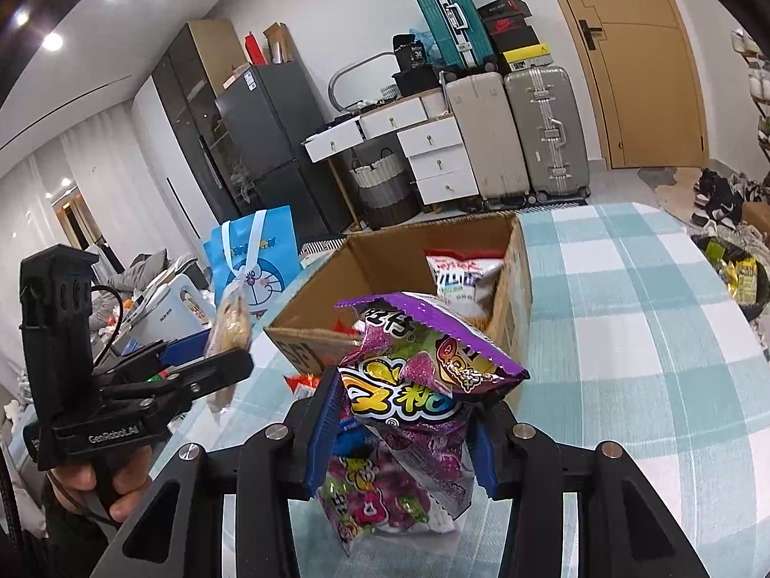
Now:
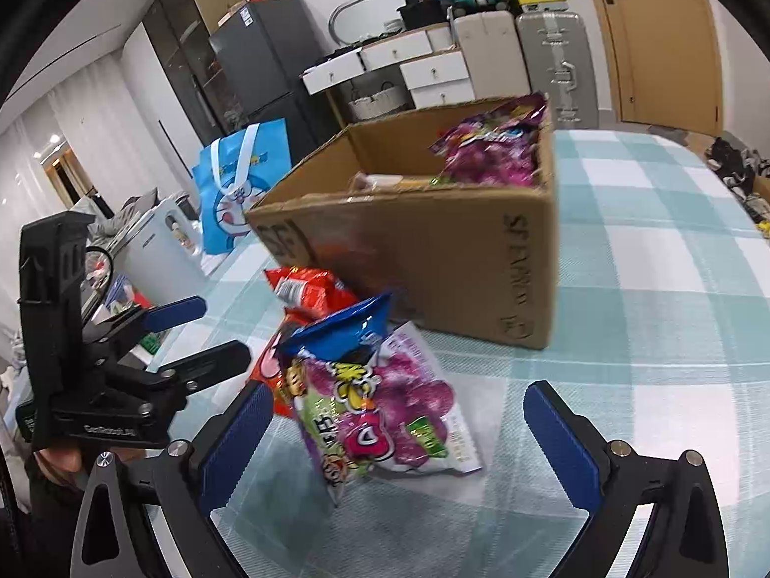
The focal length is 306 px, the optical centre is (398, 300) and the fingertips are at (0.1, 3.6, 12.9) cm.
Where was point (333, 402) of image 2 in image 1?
[345, 484]
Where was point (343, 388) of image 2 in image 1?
[352, 475]
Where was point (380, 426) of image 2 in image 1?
[379, 502]
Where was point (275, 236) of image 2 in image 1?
[292, 350]
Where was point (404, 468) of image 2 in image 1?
[397, 530]
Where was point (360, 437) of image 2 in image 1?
[365, 509]
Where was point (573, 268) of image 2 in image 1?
[540, 364]
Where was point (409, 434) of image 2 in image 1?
[400, 506]
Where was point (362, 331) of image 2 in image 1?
[365, 434]
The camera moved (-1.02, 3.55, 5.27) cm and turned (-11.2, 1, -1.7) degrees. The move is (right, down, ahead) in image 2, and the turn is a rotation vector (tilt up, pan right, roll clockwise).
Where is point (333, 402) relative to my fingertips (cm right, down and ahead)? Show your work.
In image 1: (345, 484)
Lens distortion: too large to triangulate
Estimated depth ≈ 13.7 cm
Right of the camera ≈ -3.1 cm
Down from the camera ≈ 4.9 cm
Offset = (right, down, depth) - fingertips = (-3.1, 4.9, 13.7) - (0.1, 3.6, 12.9) = (-3.2, 1.3, 0.8) cm
Would closing now pinch that exact spot? maybe
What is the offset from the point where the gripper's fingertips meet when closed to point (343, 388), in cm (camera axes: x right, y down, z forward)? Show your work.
In image 1: (352, 475)
Lens distortion: too large to triangulate
Estimated depth ≈ 13.8 cm
Right of the camera ≈ -2.6 cm
Down from the camera ≈ 4.2 cm
Offset = (right, down, depth) - fingertips = (-2.6, 4.2, 13.8) - (0.1, 3.6, 12.9) = (-2.7, 0.6, 0.9) cm
Would closing now pinch that exact spot? maybe
